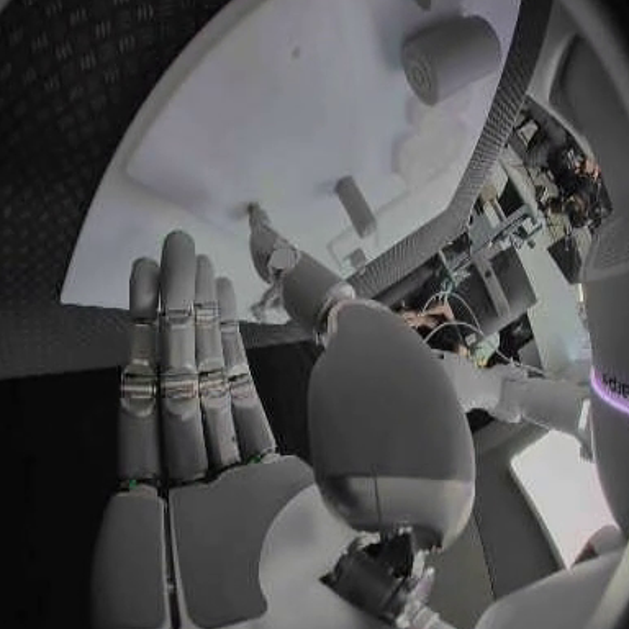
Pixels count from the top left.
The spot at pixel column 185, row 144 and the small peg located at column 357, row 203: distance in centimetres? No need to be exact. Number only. 12
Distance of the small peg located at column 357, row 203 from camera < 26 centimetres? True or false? True.
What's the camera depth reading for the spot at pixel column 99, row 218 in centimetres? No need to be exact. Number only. 8
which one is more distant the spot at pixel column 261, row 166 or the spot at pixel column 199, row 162 spot at pixel column 261, row 166
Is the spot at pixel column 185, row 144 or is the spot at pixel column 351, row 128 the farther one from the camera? spot at pixel column 351, row 128
